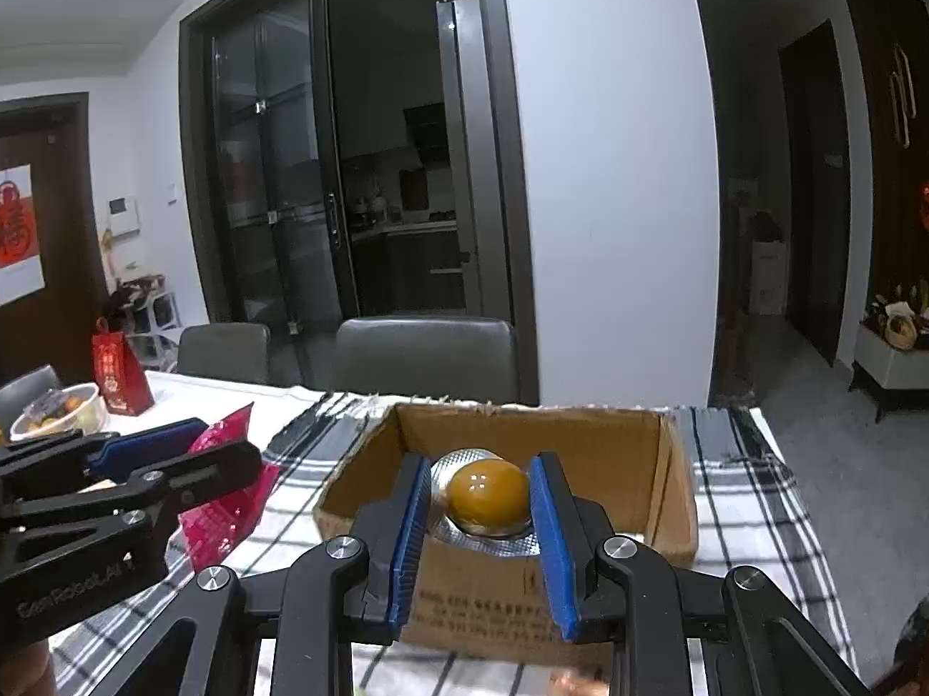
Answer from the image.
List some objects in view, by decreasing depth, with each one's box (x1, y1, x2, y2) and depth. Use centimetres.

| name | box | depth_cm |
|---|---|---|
| brown door | [780, 21, 850, 363] | 177.1 |
| dark gray chair | [177, 322, 270, 384] | 87.8 |
| dark gray chair | [335, 316, 518, 404] | 73.9 |
| red gift bag | [92, 317, 154, 416] | 69.9 |
| cardboard box | [314, 404, 698, 666] | 33.6 |

